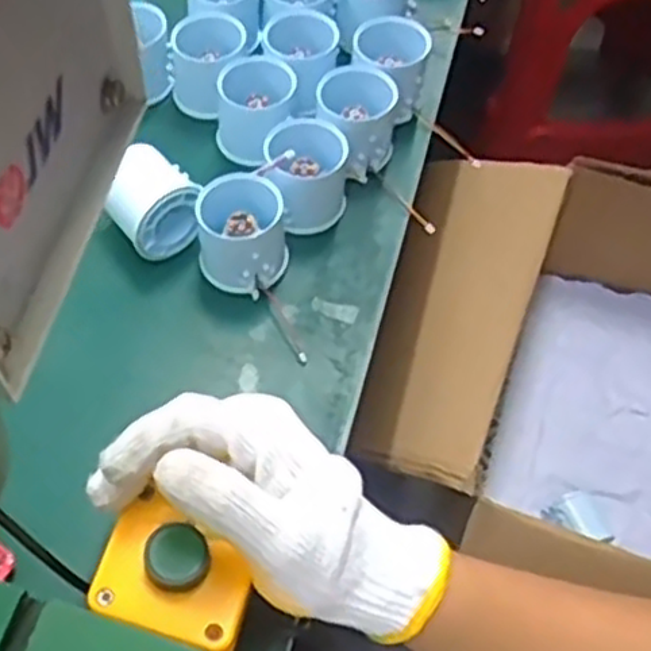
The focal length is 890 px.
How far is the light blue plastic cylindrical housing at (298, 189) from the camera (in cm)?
55.6
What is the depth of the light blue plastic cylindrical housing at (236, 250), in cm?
53.6
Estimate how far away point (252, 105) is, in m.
0.568
